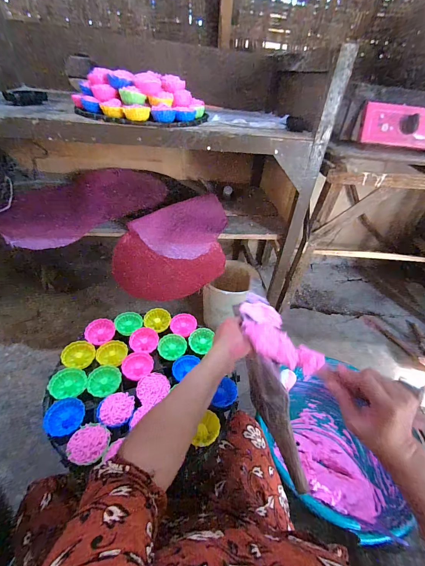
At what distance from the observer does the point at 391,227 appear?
57.09 inches

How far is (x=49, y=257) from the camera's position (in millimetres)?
1262

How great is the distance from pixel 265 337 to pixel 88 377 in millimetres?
372

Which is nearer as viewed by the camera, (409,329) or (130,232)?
(130,232)

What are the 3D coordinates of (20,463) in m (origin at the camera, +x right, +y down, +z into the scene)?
(-0.534, 0.505, 0.725)

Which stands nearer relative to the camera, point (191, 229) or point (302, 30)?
point (191, 229)

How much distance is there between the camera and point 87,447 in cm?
39.9

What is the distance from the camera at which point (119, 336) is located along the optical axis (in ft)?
1.953

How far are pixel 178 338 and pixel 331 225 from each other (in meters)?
0.641

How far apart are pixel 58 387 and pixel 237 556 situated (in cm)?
39.4

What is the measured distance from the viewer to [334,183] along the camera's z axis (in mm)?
797

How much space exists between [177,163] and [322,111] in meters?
0.678

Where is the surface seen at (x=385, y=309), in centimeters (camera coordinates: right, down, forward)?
(90.8, 14.1, 137.3)

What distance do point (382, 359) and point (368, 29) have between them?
1.336 m

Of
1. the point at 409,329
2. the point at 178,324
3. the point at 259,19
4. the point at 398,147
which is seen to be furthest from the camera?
the point at 409,329

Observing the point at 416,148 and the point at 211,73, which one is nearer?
the point at 416,148

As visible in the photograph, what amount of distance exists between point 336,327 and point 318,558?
1066 mm

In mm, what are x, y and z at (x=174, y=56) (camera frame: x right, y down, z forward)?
(-149, -907, 1117)

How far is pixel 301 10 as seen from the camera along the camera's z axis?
1.061 meters

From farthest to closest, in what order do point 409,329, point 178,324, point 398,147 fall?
point 409,329, point 398,147, point 178,324

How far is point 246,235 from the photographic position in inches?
35.92

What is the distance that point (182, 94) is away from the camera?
28.19 inches

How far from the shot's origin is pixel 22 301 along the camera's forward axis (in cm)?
118.5
